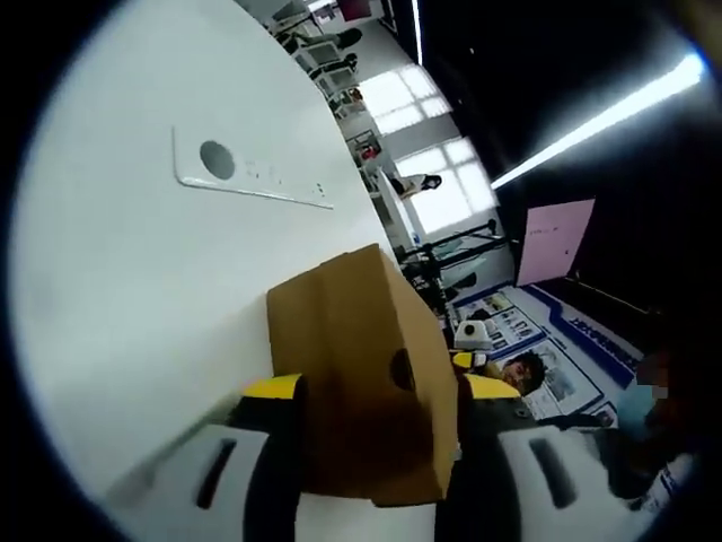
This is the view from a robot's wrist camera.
<question>For this image, is the spot at pixel 367,86 less than 7 meters away from the camera?</question>
<answer>Yes.</answer>
<question>For this image, is the brown cardboard shoe box near 351,328 less than 0.17 meters away from the camera?</question>
<answer>Yes.</answer>
<question>For this image, is the spot at pixel 470,111 less than 2 meters away from the camera?</question>
<answer>No.</answer>
<question>For this image, is the white socket panel near 251,175 less than 0.08 meters away from the camera?</question>
<answer>No.</answer>
